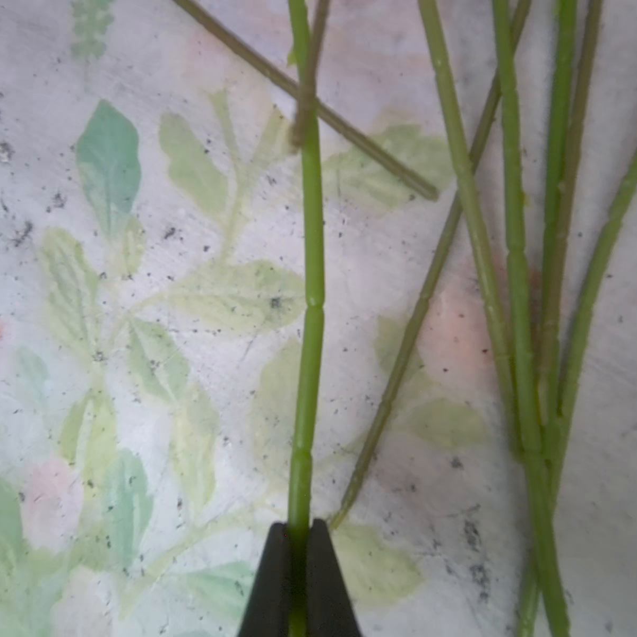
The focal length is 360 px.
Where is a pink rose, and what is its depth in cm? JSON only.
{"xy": [51, 505], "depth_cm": 15.8}
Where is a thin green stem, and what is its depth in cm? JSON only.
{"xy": [416, 182], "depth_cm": 13.1}
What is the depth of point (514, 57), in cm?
12.5
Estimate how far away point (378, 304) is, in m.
0.134
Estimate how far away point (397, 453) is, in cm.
13.2
